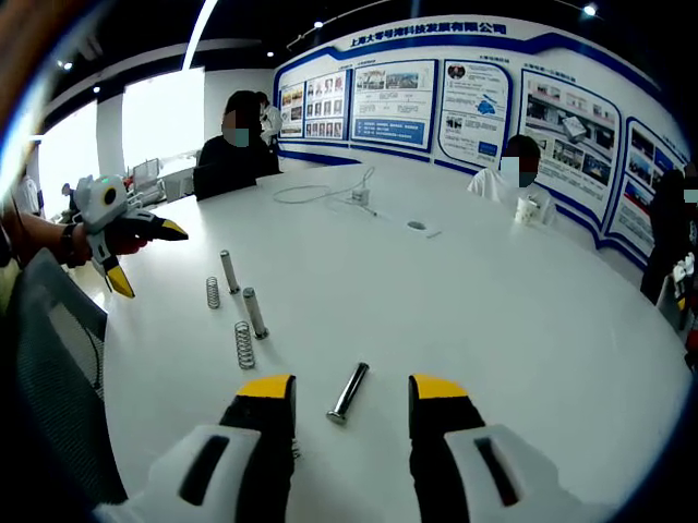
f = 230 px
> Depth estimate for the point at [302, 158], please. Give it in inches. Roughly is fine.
141 inches.
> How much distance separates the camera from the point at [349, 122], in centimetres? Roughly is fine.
254 centimetres.
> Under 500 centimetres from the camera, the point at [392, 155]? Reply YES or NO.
YES.
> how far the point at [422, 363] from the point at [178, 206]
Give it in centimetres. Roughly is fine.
80 centimetres.
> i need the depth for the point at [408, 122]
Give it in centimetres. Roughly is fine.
199 centimetres.
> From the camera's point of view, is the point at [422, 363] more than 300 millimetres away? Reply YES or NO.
NO.
